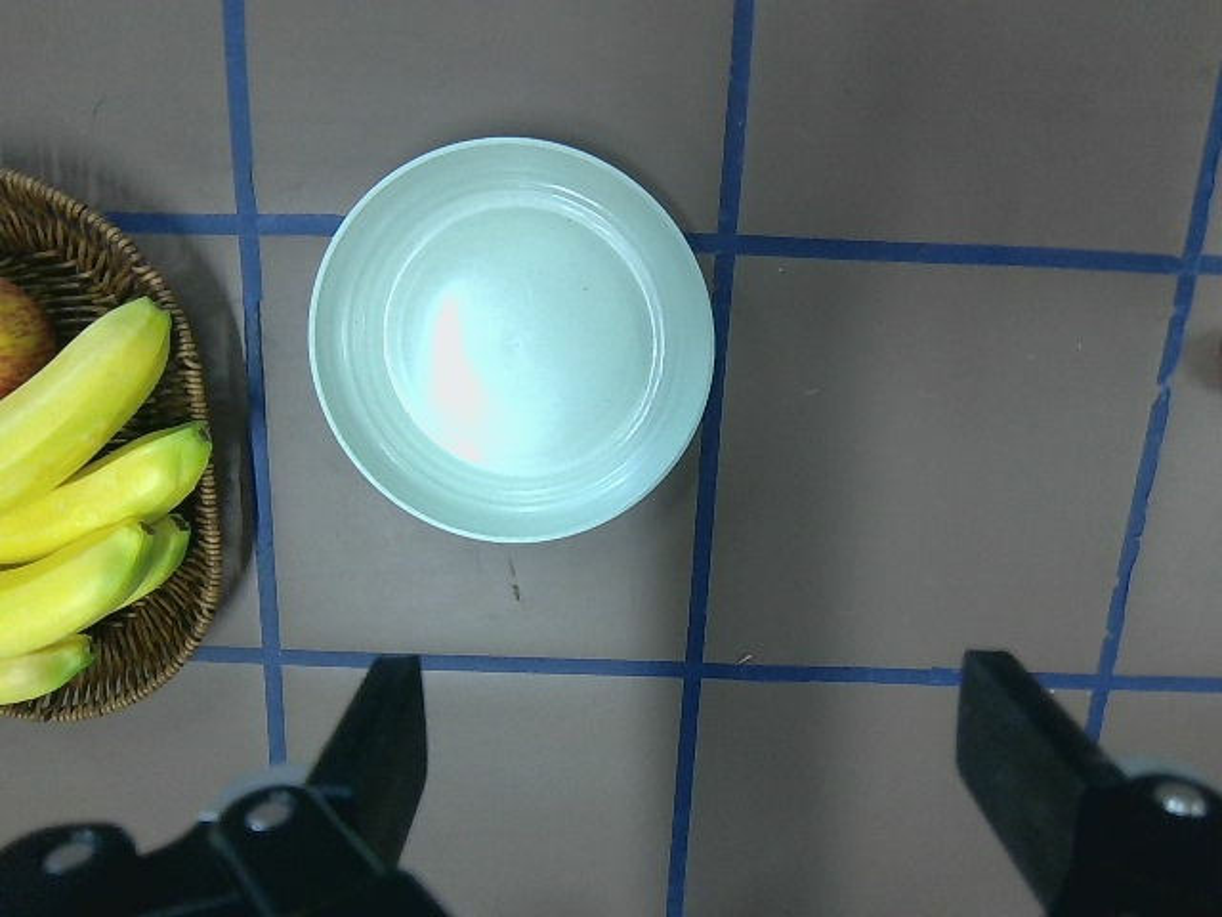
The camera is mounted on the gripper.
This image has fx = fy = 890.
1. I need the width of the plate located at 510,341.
The plate located at 510,341: about 20cm.
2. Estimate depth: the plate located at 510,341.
Depth: 45cm.
